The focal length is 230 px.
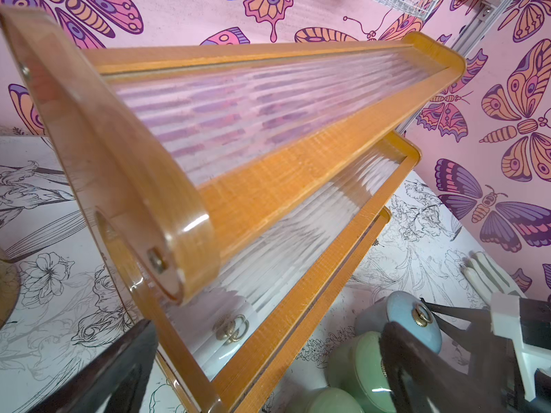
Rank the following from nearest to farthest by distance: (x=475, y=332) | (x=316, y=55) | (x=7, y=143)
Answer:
(x=316, y=55), (x=475, y=332), (x=7, y=143)

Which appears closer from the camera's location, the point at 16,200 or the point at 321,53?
the point at 321,53

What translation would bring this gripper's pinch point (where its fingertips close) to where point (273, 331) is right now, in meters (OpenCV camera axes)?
(0.000, 0.046, 0.094)

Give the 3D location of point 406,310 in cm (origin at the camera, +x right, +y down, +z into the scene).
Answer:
(17.7, 13.2, 32.0)

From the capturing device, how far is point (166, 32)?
37.4 cm

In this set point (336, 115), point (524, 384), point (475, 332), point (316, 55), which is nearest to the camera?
point (336, 115)

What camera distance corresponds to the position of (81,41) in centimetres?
33.7

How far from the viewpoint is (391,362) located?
0.091 meters

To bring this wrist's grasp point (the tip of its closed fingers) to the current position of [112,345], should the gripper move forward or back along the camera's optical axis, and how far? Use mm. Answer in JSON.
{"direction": "back", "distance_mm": 21}

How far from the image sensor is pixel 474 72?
0.645 metres

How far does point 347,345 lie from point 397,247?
0.952ft

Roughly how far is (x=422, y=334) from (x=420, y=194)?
49.4cm

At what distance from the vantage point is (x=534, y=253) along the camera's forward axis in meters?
0.590

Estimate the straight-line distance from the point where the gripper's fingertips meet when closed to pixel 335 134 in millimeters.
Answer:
99

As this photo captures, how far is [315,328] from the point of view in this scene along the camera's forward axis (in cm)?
35.5

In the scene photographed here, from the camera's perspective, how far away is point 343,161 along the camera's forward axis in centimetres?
11.8

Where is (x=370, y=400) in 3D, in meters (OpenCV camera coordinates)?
(0.102, 0.197, 0.257)

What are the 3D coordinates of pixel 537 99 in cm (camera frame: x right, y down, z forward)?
(60.6, -23.1, 54.6)

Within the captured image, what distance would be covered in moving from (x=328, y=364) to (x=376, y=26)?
0.645 metres

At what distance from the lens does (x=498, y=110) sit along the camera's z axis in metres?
0.609

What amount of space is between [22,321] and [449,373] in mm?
390

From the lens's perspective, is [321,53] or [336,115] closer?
[336,115]

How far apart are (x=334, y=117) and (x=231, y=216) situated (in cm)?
11.4

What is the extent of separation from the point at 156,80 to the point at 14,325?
1.048ft

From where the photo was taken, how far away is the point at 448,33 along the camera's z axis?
24.66 inches

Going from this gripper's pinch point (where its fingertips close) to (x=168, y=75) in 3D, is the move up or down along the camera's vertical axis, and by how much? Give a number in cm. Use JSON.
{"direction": "up", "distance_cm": 11.8}

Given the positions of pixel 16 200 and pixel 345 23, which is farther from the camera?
pixel 345 23
